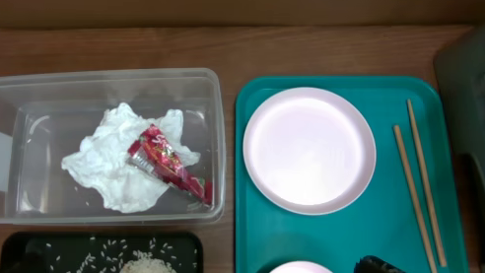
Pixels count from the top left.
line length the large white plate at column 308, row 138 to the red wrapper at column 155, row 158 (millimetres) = 227
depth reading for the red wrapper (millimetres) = 428
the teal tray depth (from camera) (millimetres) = 449
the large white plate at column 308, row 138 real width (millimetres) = 187
